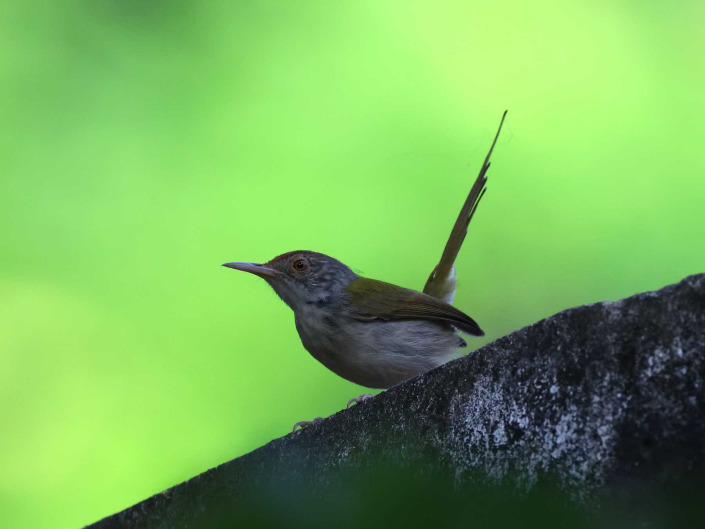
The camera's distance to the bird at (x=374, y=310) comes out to 30 centimetres.
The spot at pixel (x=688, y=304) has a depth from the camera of 18 centimetres.
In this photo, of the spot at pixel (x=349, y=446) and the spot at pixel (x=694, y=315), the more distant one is the spot at pixel (x=349, y=446).
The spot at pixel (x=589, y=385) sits 19 centimetres from the camera.
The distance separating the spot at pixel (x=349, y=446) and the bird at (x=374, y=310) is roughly 8 centimetres.
